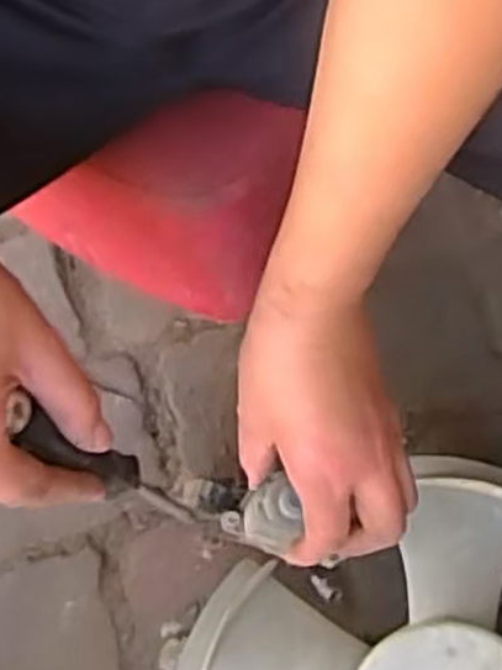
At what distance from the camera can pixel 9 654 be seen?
645 millimetres

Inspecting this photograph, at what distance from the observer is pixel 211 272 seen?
56.5 centimetres

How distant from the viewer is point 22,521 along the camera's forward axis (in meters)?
0.671

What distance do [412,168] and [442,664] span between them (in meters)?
0.312

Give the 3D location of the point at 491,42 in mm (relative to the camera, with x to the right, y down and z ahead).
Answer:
(80, -97, 314)

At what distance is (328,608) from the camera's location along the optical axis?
615 mm

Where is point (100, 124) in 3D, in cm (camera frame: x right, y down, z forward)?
(-6.8, -9.7, 45.8)

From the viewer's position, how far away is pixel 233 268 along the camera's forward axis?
55.6 cm

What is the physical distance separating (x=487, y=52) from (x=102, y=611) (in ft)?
1.497

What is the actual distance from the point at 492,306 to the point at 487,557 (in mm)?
192

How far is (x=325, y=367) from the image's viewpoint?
17.01 inches

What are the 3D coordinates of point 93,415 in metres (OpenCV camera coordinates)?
(-0.065, 0.033, 0.416)

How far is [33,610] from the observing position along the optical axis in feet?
2.140

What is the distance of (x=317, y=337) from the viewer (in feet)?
1.408

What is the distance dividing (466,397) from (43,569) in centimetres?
30.3

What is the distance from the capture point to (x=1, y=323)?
0.381m
